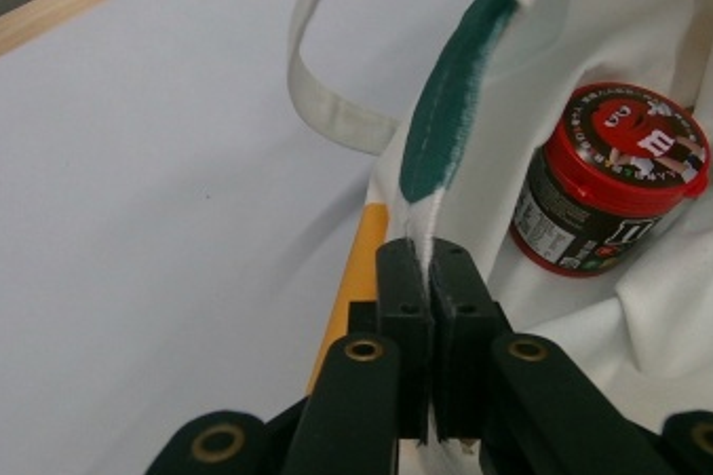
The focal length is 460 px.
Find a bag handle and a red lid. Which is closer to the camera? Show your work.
Bag handle: pixel (357, 127), depth ~ 26.0 cm
Red lid: pixel (627, 148), depth ~ 18.4 cm
Compare the depths: 18.4 < 26.0
Closer to the camera: red lid
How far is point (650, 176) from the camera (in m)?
0.18
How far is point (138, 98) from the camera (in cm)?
29.4
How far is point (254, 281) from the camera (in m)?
0.23
